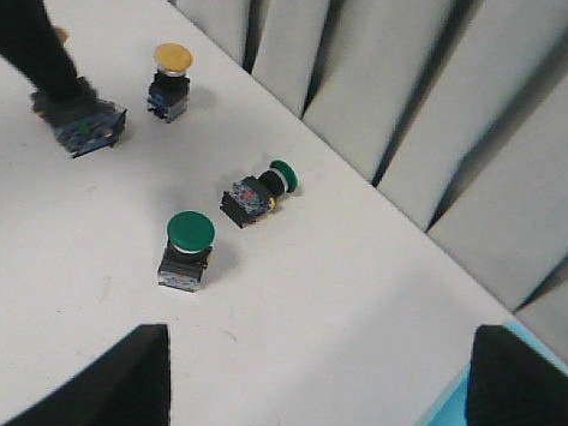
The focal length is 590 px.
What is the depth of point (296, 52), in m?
0.650
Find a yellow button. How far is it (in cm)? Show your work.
Pixel: (173, 58)
Edge pixels: (155, 57), (192, 57)
Span in pixels = 192 - 155 = 37 px
Real span ≈ 3.6 cm
Distance from the camera = focal length * real span / span in pixels = 590 * 3.6 / 37 = 57.4 cm
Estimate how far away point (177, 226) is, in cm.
48.1
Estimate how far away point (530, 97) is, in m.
0.506
